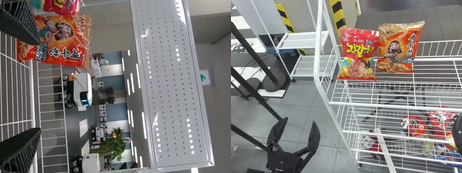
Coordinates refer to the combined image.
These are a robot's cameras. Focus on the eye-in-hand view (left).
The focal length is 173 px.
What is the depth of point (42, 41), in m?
0.480
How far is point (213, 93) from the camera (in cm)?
234.6
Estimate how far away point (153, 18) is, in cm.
56.0
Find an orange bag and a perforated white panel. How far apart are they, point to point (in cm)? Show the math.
Orange bag: at (64, 42), depth ~ 48.6 cm
Perforated white panel: at (169, 83), depth ~ 53.3 cm
Difference in the image plane ~ 33.4 cm
Depth difference = 53.3 - 48.6 = 4.7 cm
Distance = sqrt(difference in the image plane**2 + depth difference**2) = sqrt(33.4**2 + 4.7**2) = 33.7 cm
